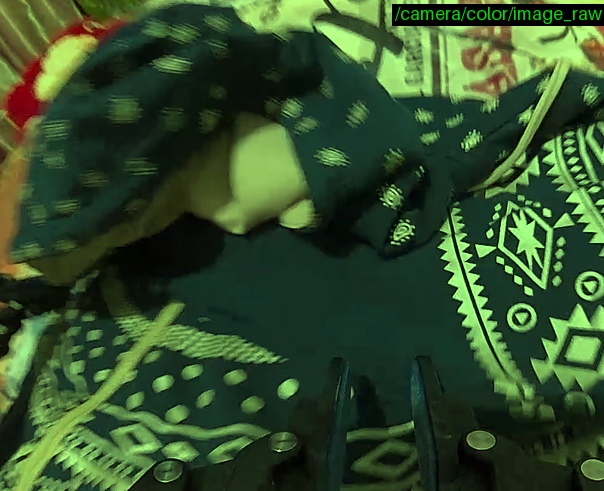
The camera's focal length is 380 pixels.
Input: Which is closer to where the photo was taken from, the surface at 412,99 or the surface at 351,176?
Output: The surface at 351,176 is in front.
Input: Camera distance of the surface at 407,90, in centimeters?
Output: Approximately 23.5 cm.
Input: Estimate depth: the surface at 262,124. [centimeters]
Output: It's about 16.9 cm away.
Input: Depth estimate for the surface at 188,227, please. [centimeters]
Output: 23.5 cm, roughly.
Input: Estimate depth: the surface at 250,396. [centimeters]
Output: 15.9 cm from the camera.
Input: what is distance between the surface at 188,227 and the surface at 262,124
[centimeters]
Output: I get 9.5 cm.
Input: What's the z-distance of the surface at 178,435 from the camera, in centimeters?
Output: The surface at 178,435 sits about 14.6 cm away.
